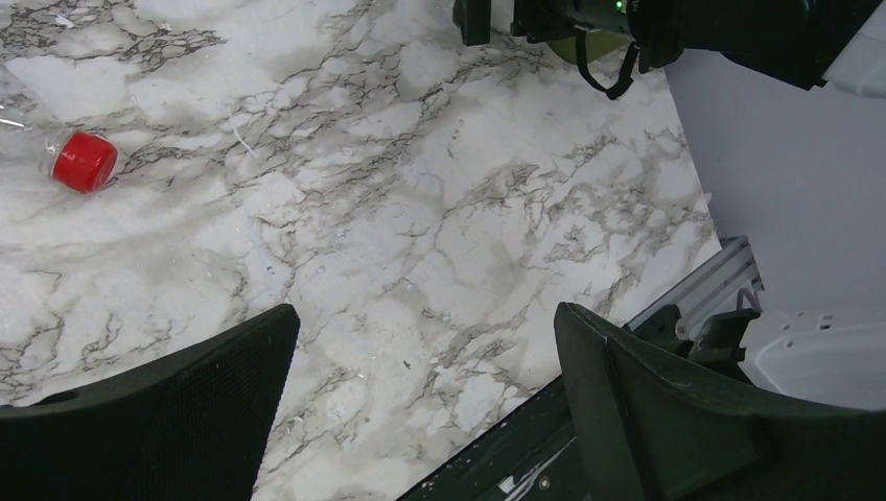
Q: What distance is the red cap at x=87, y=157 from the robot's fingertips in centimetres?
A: Approx. 22.4 cm
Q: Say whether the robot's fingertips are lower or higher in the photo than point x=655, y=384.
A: Higher
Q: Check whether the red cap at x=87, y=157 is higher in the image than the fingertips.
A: Yes
